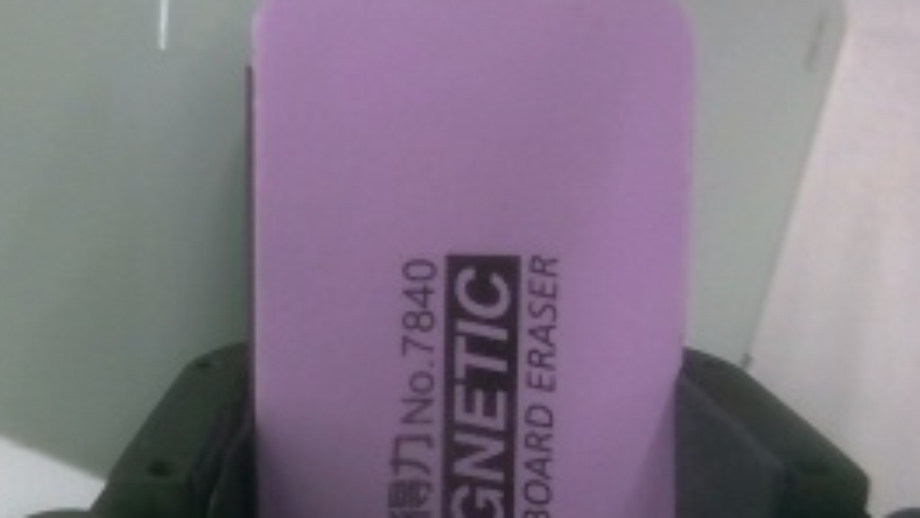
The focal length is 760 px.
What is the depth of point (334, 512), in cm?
7.9
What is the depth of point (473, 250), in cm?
8.0
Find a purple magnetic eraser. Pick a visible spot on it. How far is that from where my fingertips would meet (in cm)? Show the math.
Where the fingertips would meet: pixel (446, 404), depth ≈ 11.4 cm
Purple magnetic eraser: pixel (470, 89), depth ≈ 7.9 cm
Ahead = object depth − fingertip depth = 7.9 − 11.4 = -3.5 cm
Right of the fingertips ≈ 0.0 cm
Down from the fingertips ≈ -3.5 cm
Straight-line distance = √(ahead² + right² + down²) = √((-3.5)² + 0.0² + (-3.5)²) = 4.9 cm
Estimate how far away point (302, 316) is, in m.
0.08
